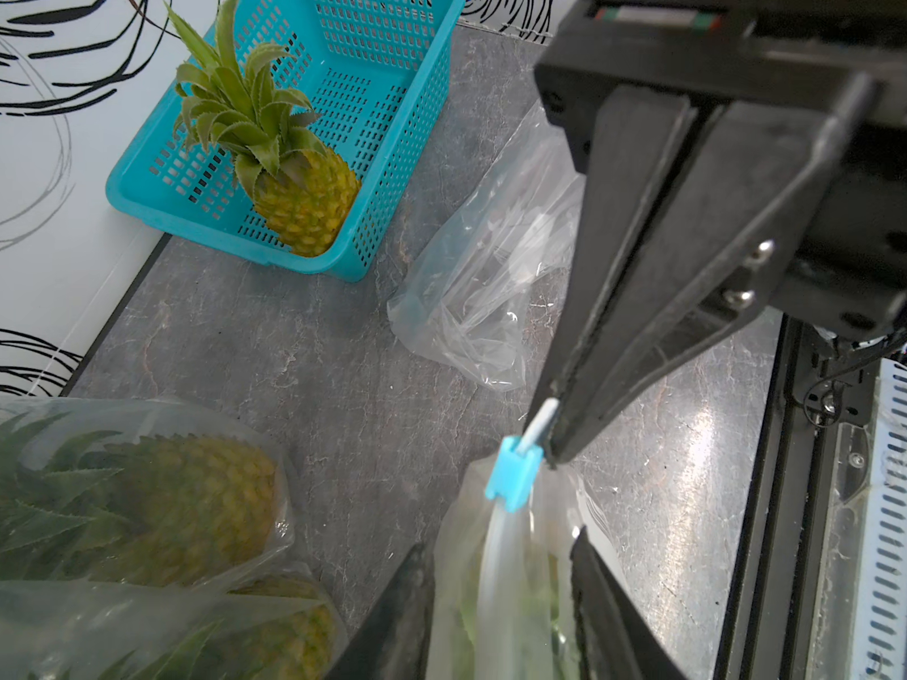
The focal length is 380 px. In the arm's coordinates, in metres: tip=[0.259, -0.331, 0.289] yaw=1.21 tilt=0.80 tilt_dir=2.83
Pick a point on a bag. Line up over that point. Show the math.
Bag: at (456, 310)
Spot straight below the gripper: (516, 504)
Error right in the picture ≈ -0.063 m
Error up in the picture ≈ 0.188 m
Picture right, in the arm's axes = (cos(yaw), sin(yaw)) = (cos(1.21), sin(1.21)) = (0.353, 0.936)
Picture up, in the arm's axes = (-sin(yaw), cos(yaw)) = (-0.936, 0.353)
Move = error right * picture right + error up * picture up = -0.063 * (0.353, 0.936) + 0.188 * (-0.936, 0.353) = (-0.198, 0.007) m
Goal = tip + move = (0.259, -0.331) + (-0.198, 0.007) = (0.061, -0.324) m
Distance to move = sqrt((-0.198)^2 + 0.007^2) = 0.198 m
Lined up already (within 0.02 m)? 0.198 >= 0.02, so no
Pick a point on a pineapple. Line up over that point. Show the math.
Pineapple: at (301, 185)
Spot straight below the gripper: (516, 504)
Error right in the picture ≈ -0.174 m
Error up in the picture ≈ 0.239 m
Picture right, in the arm's axes = (cos(yaw), sin(yaw)) = (cos(1.21), sin(1.21)) = (0.353, 0.936)
Picture up, in the arm's axes = (-sin(yaw), cos(yaw)) = (-0.936, 0.353)
Move = error right * picture right + error up * picture up = -0.174 * (0.353, 0.936) + 0.239 * (-0.936, 0.353) = (-0.285, -0.078) m
Goal = tip + move = (0.259, -0.331) + (-0.285, -0.078) = (-0.026, -0.409) m
Distance to move = sqrt((-0.285)^2 + (-0.078)^2) = 0.295 m
Lined up already (within 0.02 m)? 0.295 >= 0.02, so no
